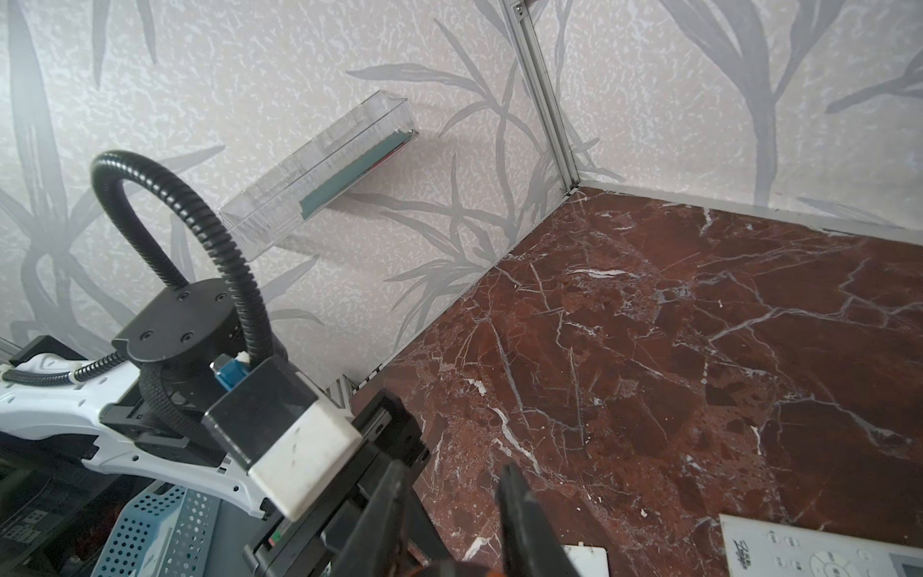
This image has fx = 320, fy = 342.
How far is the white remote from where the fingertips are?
34.9 cm.
